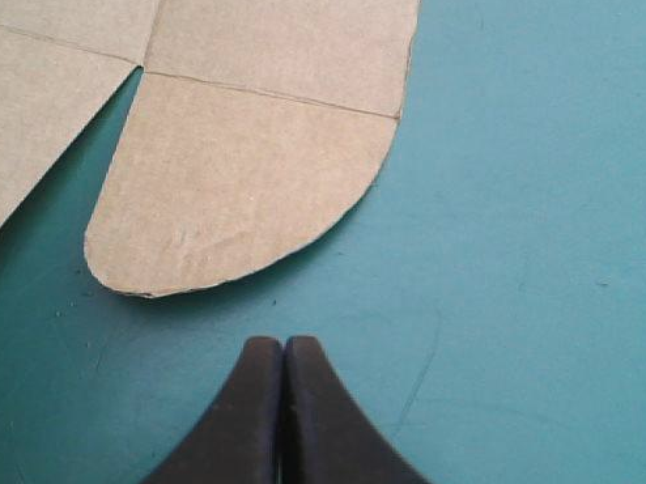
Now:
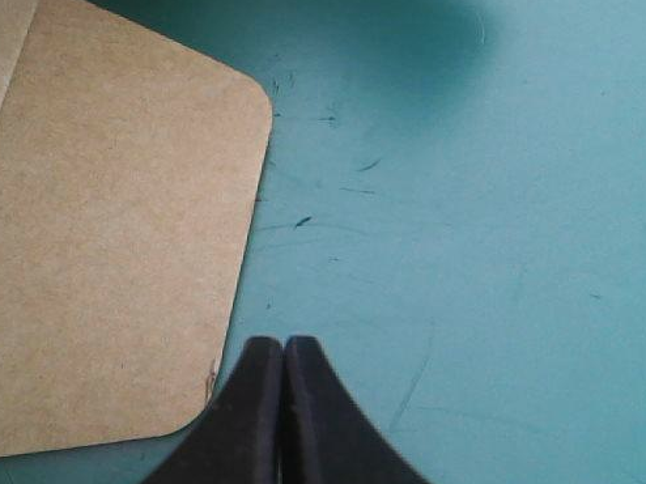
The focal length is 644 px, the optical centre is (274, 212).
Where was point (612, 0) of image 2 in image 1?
out of view
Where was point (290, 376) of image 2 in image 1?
on the gripper
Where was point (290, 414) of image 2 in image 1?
on the gripper
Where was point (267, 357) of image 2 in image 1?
on the gripper
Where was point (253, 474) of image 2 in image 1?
on the gripper
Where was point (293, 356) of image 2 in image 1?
on the gripper
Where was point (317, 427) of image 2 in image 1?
on the gripper
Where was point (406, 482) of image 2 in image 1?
on the gripper
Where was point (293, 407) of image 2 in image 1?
on the gripper
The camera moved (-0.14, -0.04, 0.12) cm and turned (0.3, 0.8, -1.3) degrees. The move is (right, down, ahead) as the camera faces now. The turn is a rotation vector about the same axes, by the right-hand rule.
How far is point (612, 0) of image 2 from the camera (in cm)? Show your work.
Same point in image 1: out of view, so can't triangulate
Depth ~ 25.2 cm
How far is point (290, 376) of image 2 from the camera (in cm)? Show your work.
Same point in image 1: it moves with the camera, so can't triangulate
Depth ~ 10.1 cm
